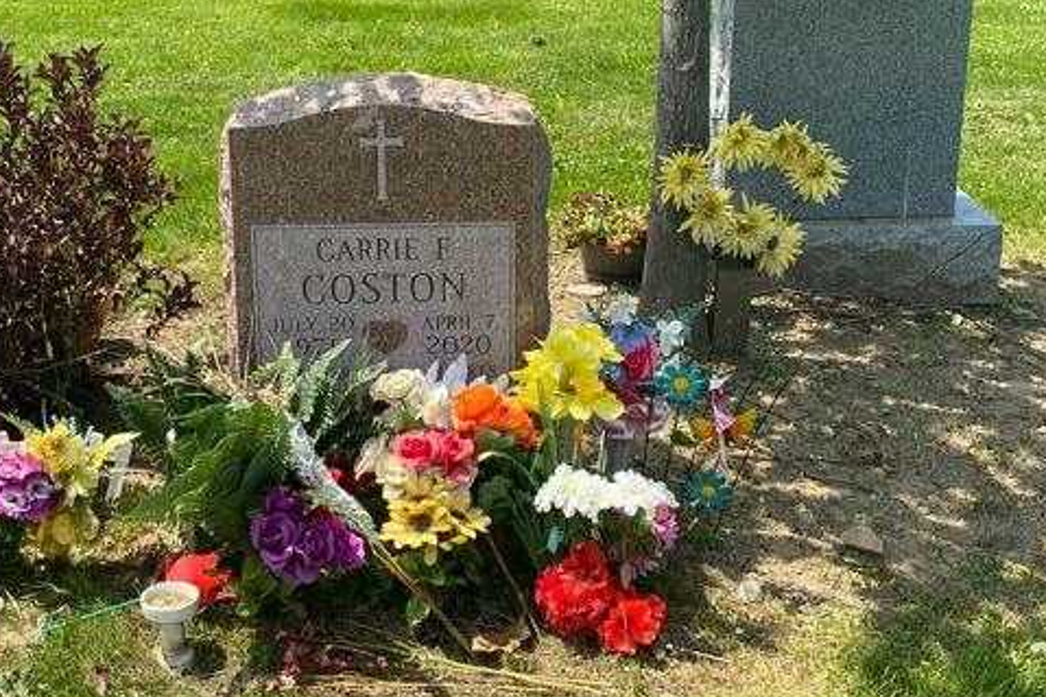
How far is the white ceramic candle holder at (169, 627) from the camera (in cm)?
395.9
